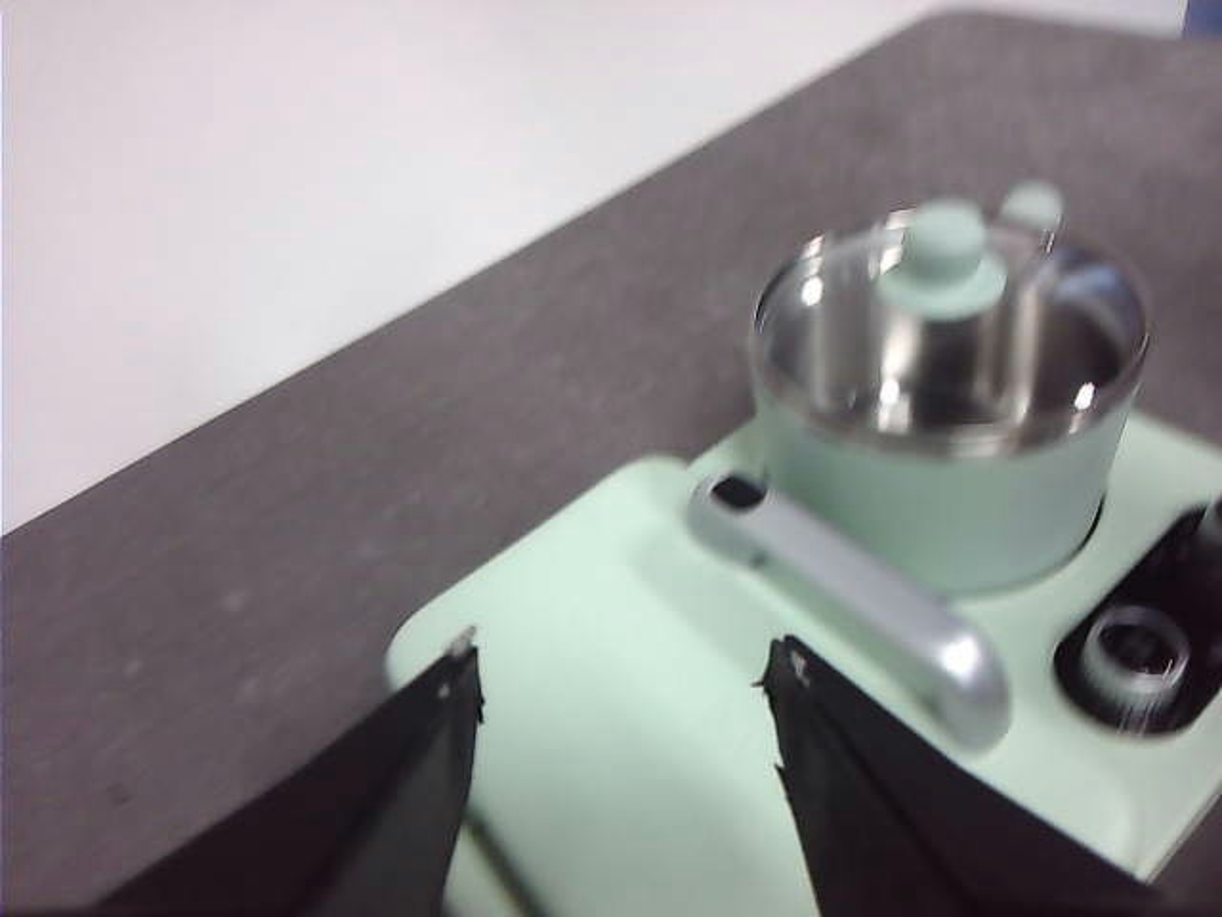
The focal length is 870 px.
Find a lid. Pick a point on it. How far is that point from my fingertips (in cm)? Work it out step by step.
Where the fingertips would meet: at (624, 634), depth ≈ 13.3 cm
Lid: at (888, 362), depth ≈ 43.9 cm
Forward = object depth - fingertip depth = 43.9 - 13.3 = 30.6 cm
Right of the fingertips ≈ 13.3 cm
Down from the fingertips ≈ -7.6 cm
Total distance = √(forward² + right² + down²) = √(30.6² + 13.3² + (-7.6)²) = 34.2 cm
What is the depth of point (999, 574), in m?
0.363
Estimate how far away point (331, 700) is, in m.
0.463
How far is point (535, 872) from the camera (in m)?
0.294
